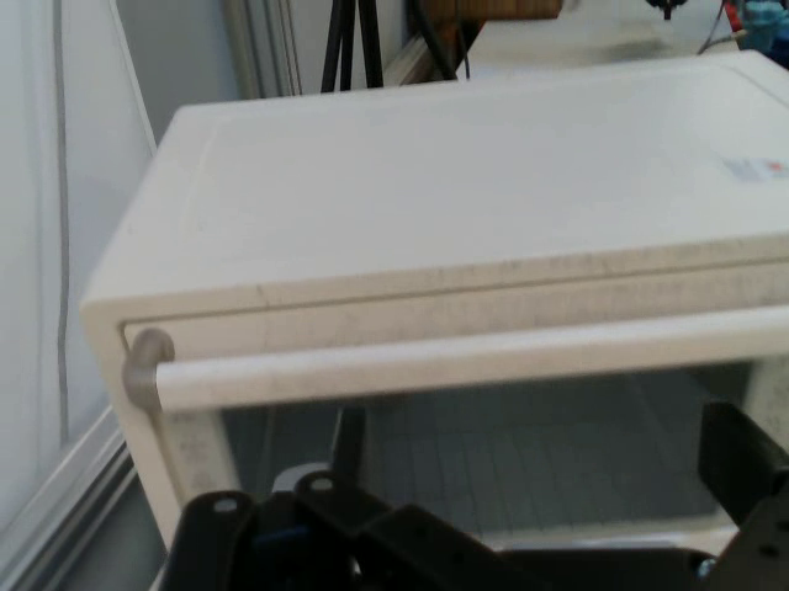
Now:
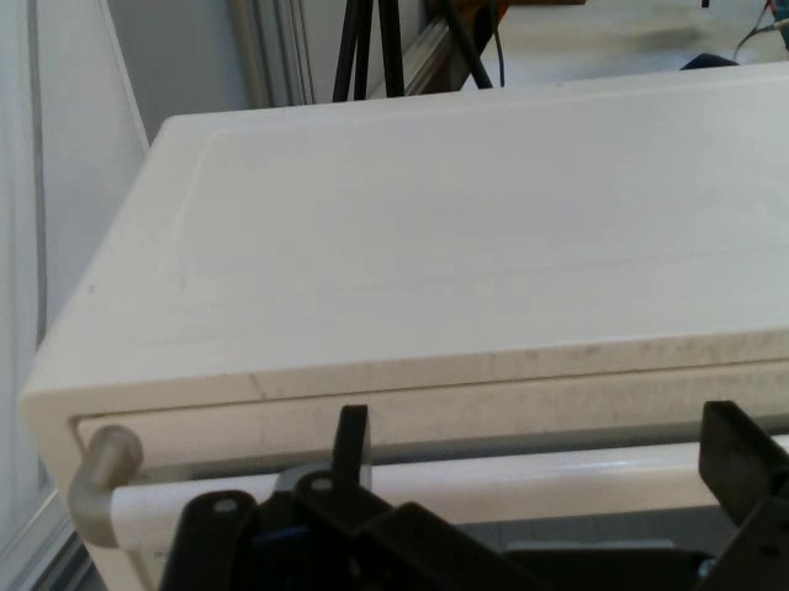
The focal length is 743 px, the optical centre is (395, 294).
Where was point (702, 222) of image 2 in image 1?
[612, 176]
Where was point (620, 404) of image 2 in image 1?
[542, 308]
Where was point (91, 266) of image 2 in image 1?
[126, 217]
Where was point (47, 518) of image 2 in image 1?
[70, 467]
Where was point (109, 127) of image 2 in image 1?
[120, 125]
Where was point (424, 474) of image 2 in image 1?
[390, 350]
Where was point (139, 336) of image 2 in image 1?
[170, 263]
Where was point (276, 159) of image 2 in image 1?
[273, 138]
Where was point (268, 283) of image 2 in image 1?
[269, 226]
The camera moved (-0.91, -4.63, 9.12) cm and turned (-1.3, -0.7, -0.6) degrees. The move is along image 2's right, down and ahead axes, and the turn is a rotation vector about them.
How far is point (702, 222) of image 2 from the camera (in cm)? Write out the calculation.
Same point in image 1: (612, 176)
Lens distortion: small
Corrected for the turn = (612, 176) rotated by (1.3, 0.7, 0.6) degrees = (624, 161)
Disparity in x = 624 − 702 = -78 px
Pixels from centre = 624 − 395 = 229 px
Depth = (focal length × move right − pixels from centre × move ahead) / disparity = (743 × (-0.91) − 229 × 9.12) / (-78) = (-676.13 − 2088.48) / (-78) = -2764.61 / (-78) = 35.4 cm
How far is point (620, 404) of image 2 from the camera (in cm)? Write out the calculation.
Same point in image 1: (542, 308)
Lens distortion: small
Corrected for the turn = (542, 308) rotated by (1.3, 0.7, 0.6) degrees = (551, 293)
Disparity in y = 293 − 404 = -111 px
Pixels from centre = 293 − 294 = -1 px
Depth = (focal length × move down − pixels from centre × move ahead) / disparity = (743 × (-4.63) − (-1) × 9.12) / (-111) = (-3440.09 − (-9.12)) / (-111) = -3430.97 / (-111) = 30.9 cm
